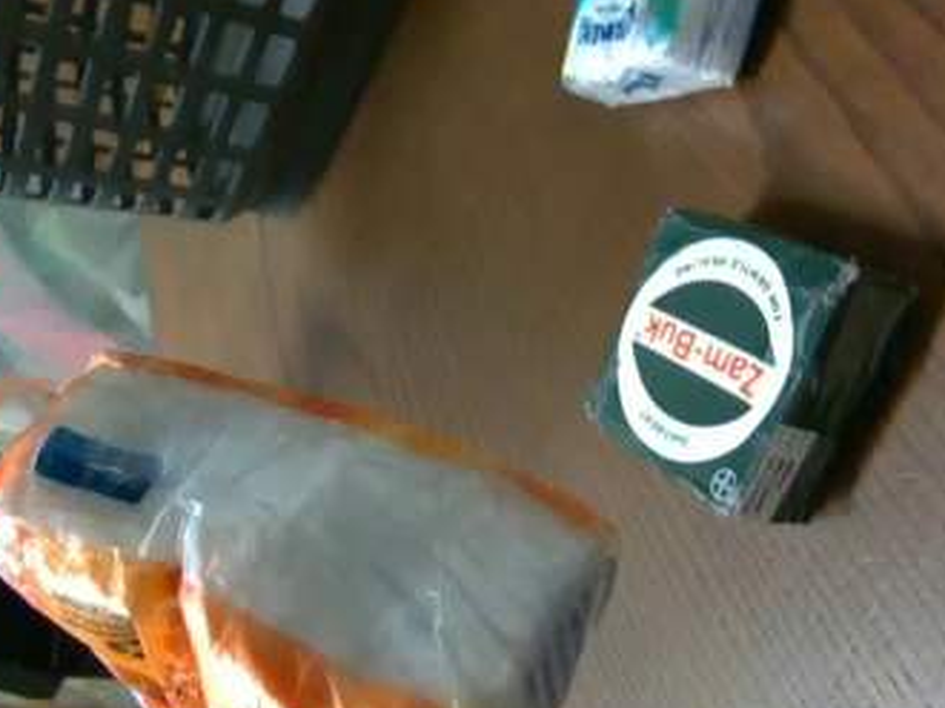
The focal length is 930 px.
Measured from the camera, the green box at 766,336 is 21.5 centimetres away.
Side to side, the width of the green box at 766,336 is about 6.5 centimetres.
